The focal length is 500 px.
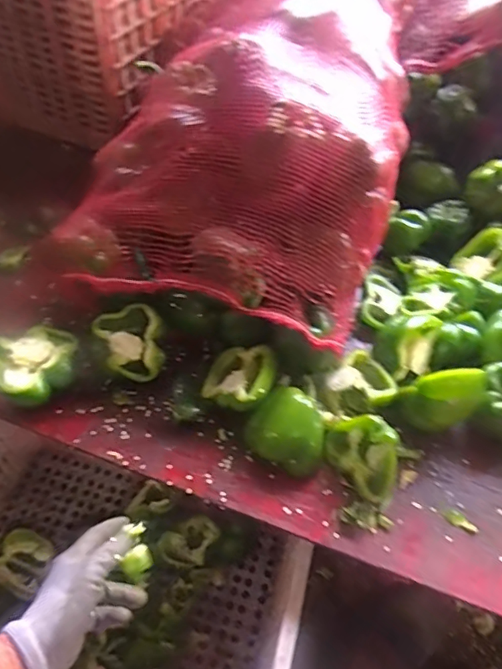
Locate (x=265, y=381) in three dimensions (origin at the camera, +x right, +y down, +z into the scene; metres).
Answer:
(0.017, 0.054, 0.568)

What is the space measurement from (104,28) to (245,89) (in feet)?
1.307

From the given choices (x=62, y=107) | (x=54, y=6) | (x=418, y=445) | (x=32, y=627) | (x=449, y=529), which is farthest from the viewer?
(x=62, y=107)

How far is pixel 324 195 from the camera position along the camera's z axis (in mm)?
562

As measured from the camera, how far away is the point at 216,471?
1.802 ft

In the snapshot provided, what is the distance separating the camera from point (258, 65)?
1.857 feet

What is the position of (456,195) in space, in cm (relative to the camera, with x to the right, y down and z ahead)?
(36.6, -24.8, 88.9)

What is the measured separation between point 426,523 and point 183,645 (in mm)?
445

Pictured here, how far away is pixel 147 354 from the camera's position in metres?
0.602

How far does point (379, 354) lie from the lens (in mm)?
597

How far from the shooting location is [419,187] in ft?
2.793

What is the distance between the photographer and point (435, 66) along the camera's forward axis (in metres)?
0.846

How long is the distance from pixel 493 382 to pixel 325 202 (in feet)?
0.937

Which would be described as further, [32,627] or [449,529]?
[449,529]

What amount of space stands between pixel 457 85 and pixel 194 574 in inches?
36.43

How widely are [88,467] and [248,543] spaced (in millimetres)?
336

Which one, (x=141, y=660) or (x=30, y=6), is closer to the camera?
(x=141, y=660)

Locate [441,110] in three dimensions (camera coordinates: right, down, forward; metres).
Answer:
(0.332, -0.391, 0.871)

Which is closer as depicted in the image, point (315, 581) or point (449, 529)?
point (449, 529)

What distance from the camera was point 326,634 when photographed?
780 millimetres

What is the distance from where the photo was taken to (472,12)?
836 mm

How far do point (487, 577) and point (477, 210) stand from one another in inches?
20.71

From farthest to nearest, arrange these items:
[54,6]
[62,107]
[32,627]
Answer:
1. [62,107]
2. [54,6]
3. [32,627]
